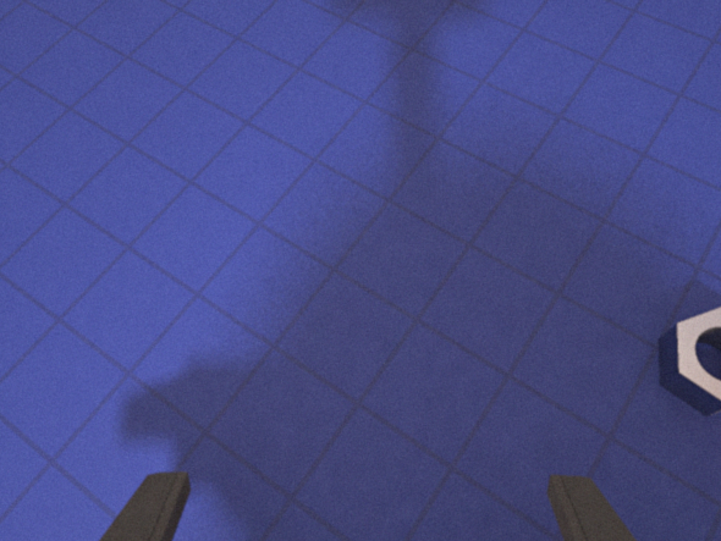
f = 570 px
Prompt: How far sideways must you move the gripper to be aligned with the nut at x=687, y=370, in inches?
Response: 3.5 inches to the right.

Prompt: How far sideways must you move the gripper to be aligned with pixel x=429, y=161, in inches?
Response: 0.9 inches to the right.

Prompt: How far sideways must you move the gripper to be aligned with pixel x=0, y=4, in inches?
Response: 6.6 inches to the left.

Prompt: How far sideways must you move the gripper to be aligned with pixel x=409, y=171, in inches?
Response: 0.6 inches to the right.

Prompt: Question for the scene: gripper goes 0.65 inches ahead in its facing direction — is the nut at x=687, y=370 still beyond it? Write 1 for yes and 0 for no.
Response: 1

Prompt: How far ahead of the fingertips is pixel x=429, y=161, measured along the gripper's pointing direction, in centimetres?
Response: ~10.7 centimetres.

